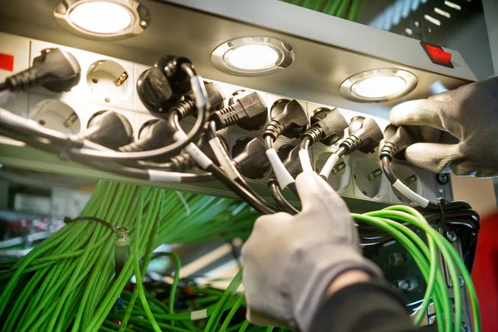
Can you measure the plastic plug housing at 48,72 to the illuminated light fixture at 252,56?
19.6 cm
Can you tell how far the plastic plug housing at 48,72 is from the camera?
66.7 cm
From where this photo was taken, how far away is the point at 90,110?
69.7 cm
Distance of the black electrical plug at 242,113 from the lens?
74.3 cm
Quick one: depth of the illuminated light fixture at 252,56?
76.0 cm
